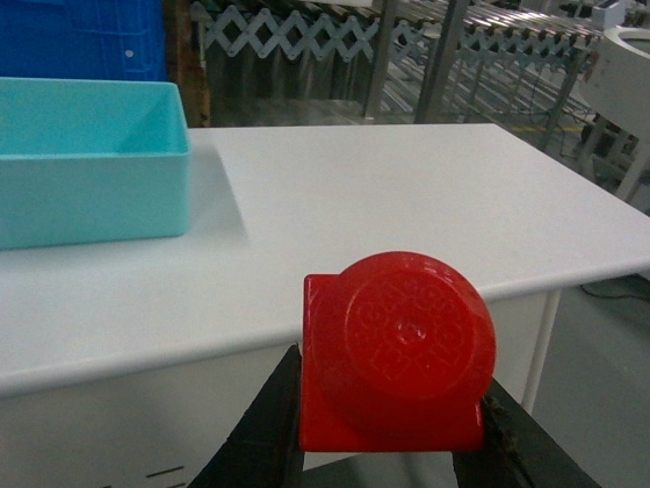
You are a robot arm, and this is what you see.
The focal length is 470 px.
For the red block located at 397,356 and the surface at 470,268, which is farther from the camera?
The surface at 470,268.
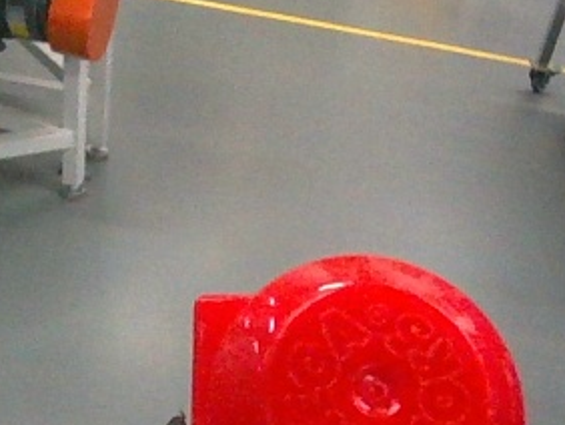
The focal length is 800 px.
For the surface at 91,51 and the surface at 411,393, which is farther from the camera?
The surface at 91,51.
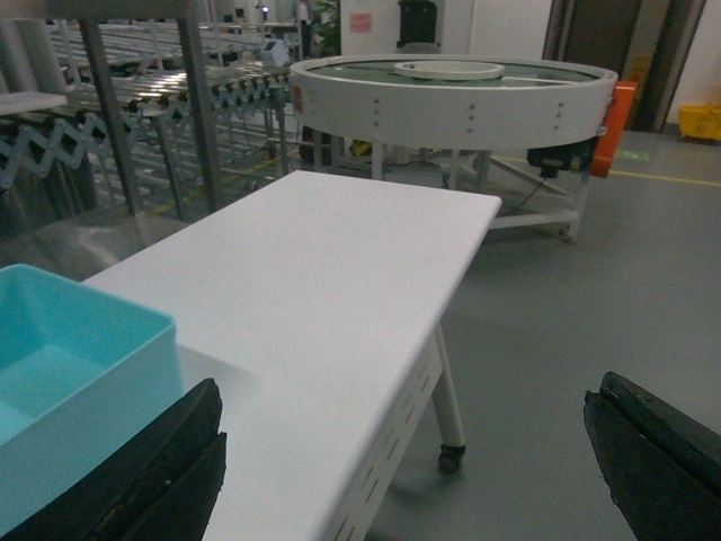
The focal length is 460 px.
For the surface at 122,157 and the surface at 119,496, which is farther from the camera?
The surface at 122,157.
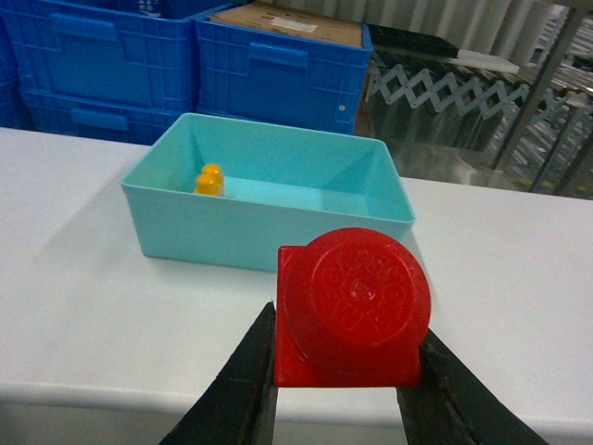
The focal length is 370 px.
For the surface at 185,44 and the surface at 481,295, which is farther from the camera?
The surface at 185,44.
